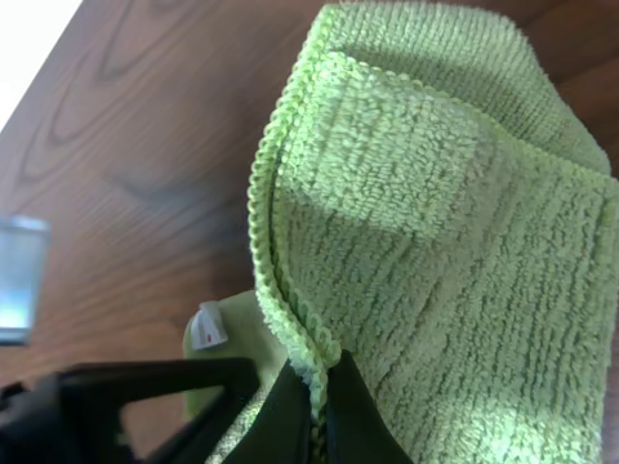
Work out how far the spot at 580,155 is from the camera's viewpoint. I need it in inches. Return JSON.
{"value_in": 5}

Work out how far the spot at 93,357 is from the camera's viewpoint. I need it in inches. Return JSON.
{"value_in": 14}

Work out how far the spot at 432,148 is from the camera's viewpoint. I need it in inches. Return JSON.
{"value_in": 5}

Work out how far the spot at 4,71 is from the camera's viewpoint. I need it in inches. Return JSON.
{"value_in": 18}

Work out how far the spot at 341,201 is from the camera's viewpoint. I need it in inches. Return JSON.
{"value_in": 5}

